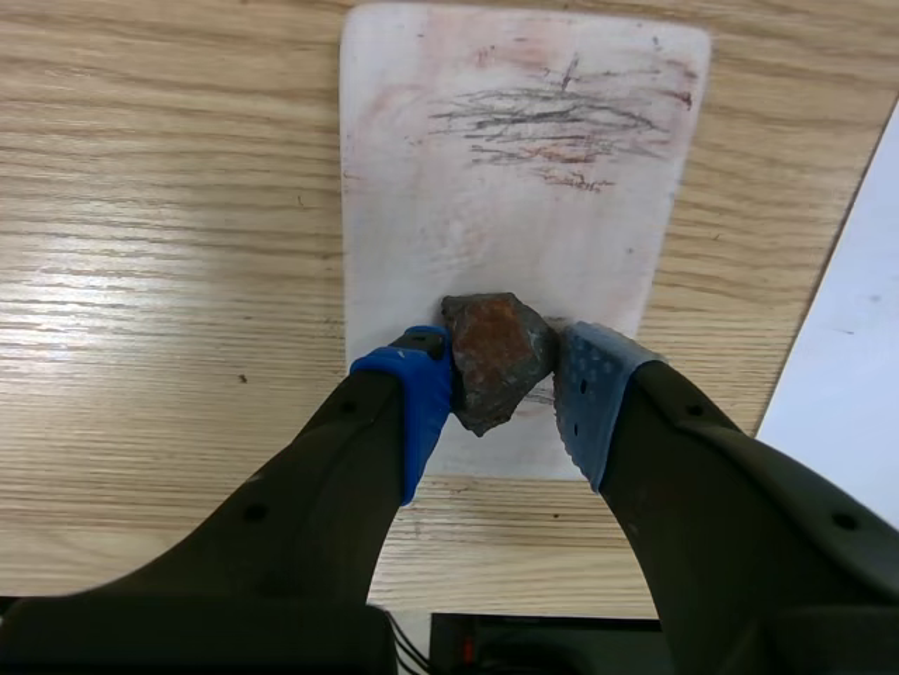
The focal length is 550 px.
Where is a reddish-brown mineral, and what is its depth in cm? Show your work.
Position in the image: (490, 350)
Edge pixels: (455, 368), (557, 354)
Size in pixels = √((557 - 455)² + (368 - 354)²) = 103 px
Real size ≈ 2.4 cm
Distance from the camera = focal length · real size / size in pixels = 550 · 2.4 / 103 = 12.8 cm
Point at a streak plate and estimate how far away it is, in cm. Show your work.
Position in the image: (423, 184)
Edge pixels: (343, 183), (677, 183)
Size in pixels = 677 - 343 = 334 px
Real size ≈ 6.2 cm
Distance from the camera = focal length · real size / size in pixels = 550 · 6.2 / 334 = 10.2 cm
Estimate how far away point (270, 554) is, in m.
0.066
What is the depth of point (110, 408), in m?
0.145
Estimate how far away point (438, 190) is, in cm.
10.2
